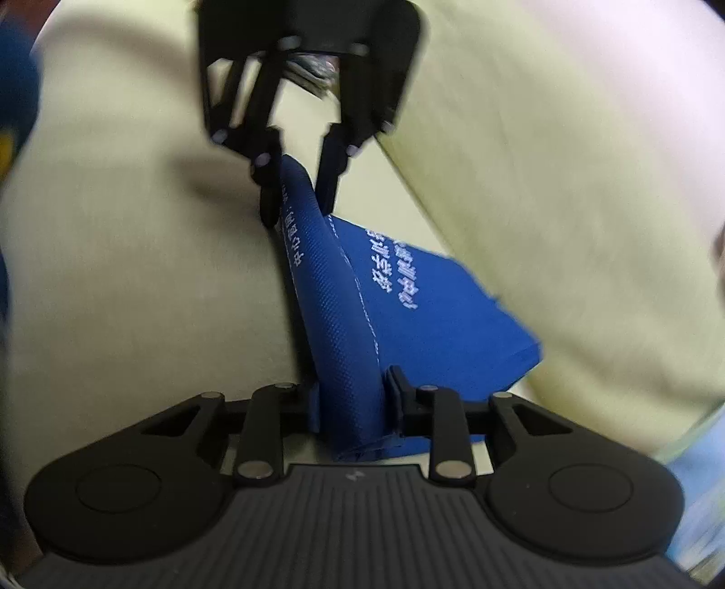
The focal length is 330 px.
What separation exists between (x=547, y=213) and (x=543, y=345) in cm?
22.8

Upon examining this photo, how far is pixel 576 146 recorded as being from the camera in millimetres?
448

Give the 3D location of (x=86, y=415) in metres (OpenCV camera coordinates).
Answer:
(-0.094, 0.039, 0.085)

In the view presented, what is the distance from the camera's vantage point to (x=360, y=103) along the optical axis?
0.611 feet

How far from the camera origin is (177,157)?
7.01 inches

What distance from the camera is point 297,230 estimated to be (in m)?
0.187

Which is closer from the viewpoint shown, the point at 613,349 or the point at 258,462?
the point at 258,462

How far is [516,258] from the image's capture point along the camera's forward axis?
529mm

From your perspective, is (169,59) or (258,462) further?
(169,59)

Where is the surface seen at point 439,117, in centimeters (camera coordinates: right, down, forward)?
(16.8, -36.5, 57.4)

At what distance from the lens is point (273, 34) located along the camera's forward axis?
0.124 meters

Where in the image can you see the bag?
[431,308]

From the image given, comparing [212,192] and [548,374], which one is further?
[548,374]

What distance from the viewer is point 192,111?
0.676 ft

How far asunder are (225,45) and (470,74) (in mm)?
602

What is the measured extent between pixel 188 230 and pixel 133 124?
9.1 centimetres

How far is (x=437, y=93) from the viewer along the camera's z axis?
1.865ft

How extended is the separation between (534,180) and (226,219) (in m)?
0.523
